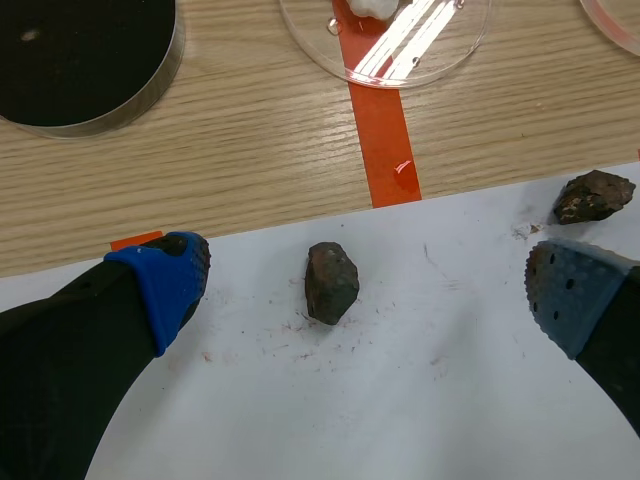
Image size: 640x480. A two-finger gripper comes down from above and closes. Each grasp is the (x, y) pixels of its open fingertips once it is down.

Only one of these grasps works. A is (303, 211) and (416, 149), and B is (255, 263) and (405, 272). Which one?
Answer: B

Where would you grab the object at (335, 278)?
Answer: [[278, 283], [382, 282]]

